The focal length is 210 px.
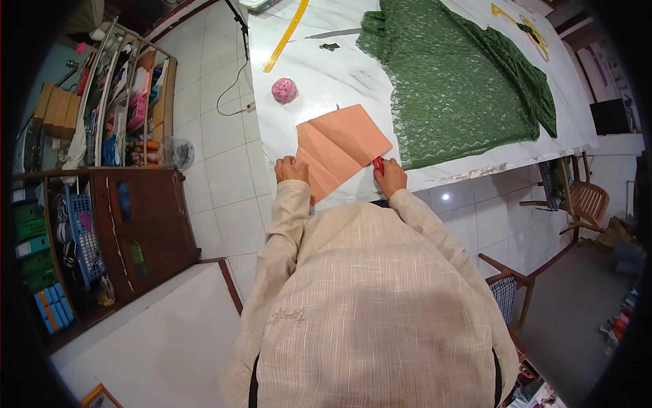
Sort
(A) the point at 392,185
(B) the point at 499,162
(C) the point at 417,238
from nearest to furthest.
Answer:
(C) the point at 417,238, (A) the point at 392,185, (B) the point at 499,162

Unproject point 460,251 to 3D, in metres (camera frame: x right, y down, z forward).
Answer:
(0.267, 0.098, 0.364)

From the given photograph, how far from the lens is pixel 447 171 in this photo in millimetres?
589

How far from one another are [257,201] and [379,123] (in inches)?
42.64

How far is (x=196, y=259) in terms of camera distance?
145.1 centimetres

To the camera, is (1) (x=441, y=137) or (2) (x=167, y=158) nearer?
(1) (x=441, y=137)

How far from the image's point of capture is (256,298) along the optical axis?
27.3 centimetres

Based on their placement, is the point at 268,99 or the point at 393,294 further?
the point at 268,99

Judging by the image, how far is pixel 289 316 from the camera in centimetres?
19.7

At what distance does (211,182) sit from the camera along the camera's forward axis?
4.659ft

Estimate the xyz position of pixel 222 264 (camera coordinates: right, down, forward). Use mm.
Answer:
(-864, 477, 1454)

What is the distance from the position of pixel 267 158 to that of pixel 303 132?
135 mm

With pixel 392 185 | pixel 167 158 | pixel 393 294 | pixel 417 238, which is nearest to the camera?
pixel 393 294

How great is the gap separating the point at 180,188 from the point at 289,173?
137.9 cm

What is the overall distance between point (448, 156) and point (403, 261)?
19.96 inches

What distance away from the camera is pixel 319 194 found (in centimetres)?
60.8

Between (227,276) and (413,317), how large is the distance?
1633mm

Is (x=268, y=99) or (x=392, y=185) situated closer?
(x=392, y=185)

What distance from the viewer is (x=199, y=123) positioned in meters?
1.373

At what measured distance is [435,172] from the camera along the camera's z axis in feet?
1.938

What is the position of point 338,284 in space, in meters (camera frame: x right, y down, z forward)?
(0.008, 0.090, 0.223)

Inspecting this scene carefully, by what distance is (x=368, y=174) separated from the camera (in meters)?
0.597

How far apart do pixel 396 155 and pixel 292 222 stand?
35.7 cm
